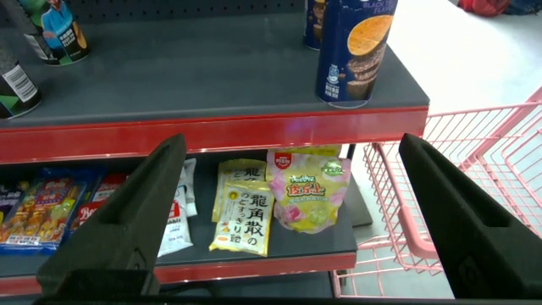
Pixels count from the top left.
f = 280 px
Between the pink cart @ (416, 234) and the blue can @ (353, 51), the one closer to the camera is the blue can.
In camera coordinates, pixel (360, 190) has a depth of 1239 millimetres.
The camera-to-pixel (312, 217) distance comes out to 623 millimetres.
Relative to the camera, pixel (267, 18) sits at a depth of 514 millimetres.
